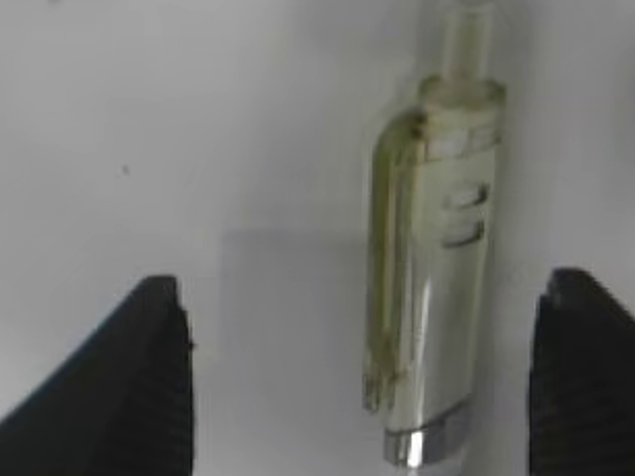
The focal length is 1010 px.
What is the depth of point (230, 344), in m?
0.14
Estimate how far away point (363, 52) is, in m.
0.13
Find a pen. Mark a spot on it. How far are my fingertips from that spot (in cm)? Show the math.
Where the fingertips would meet: at (356, 302), depth ≈ 12.1 cm
Pen: at (433, 164), depth ≈ 12.2 cm
Ahead = object depth - fingertip depth = 12.2 - 12.1 = 0.1 cm
Right of the fingertips ≈ 0.9 cm
Down from the fingertips ≈ -1.6 cm
Straight-line distance = √(ahead² + right² + down²) = √(0.1² + 0.9² + (-1.6)²) = 1.8 cm
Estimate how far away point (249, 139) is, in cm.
13.2
